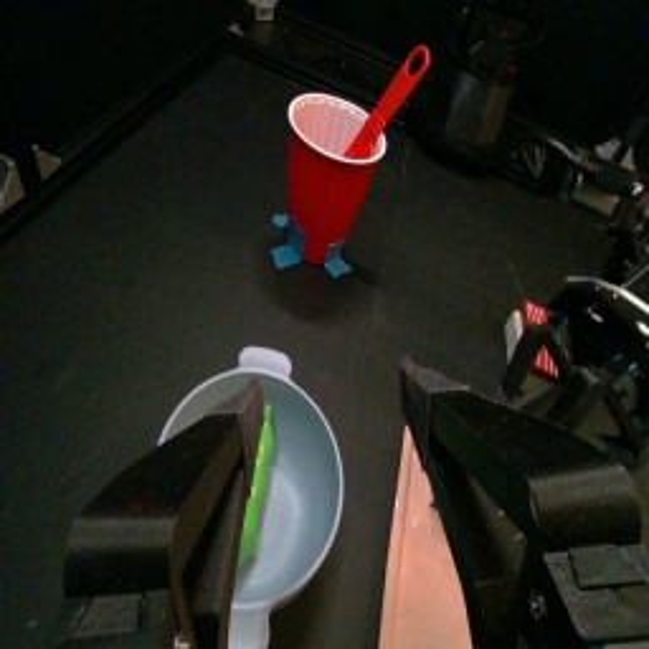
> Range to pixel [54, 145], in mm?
Its depth is about 401 mm.
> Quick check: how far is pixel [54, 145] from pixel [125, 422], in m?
~0.254 m
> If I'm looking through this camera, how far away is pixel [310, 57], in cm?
68.4 cm, roughly.
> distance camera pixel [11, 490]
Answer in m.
Depth: 0.254 m.
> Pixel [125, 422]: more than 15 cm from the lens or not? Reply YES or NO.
YES
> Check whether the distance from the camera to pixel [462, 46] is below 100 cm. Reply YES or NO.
YES
